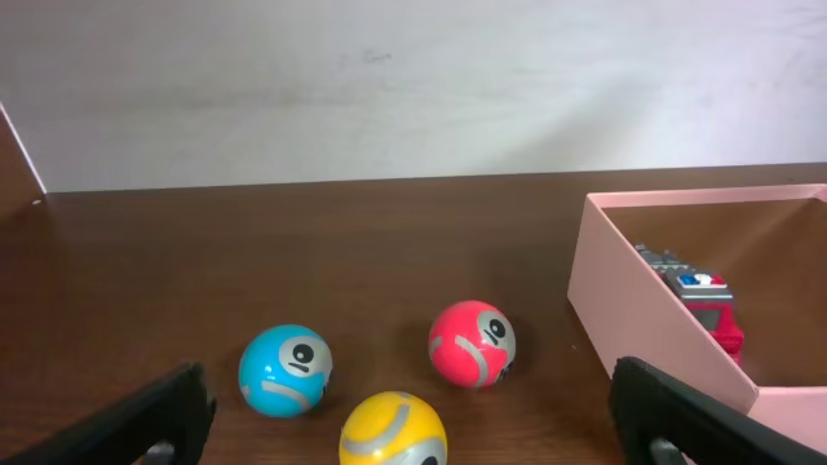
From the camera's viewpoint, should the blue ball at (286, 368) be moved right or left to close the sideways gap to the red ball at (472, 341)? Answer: right
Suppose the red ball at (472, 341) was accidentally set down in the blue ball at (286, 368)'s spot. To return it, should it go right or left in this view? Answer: right
